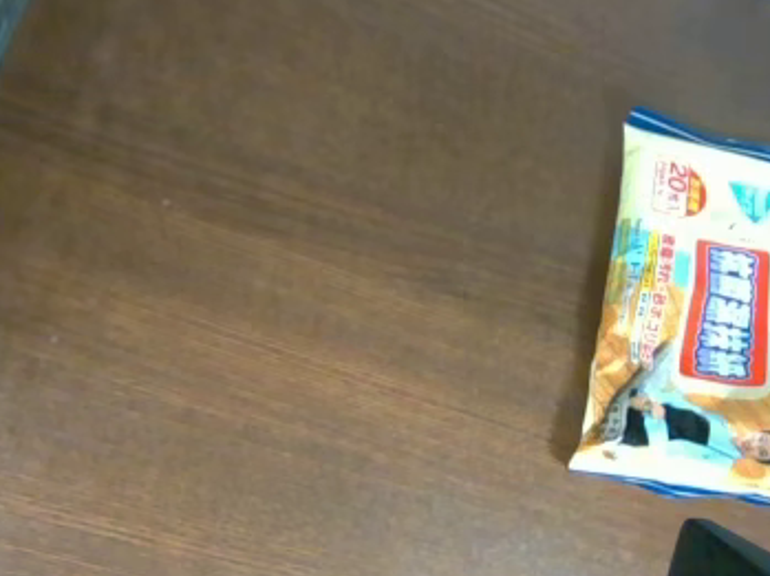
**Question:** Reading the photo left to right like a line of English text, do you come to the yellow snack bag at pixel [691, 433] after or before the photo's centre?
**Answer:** after

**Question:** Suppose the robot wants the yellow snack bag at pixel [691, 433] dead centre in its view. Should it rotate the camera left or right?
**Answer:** right

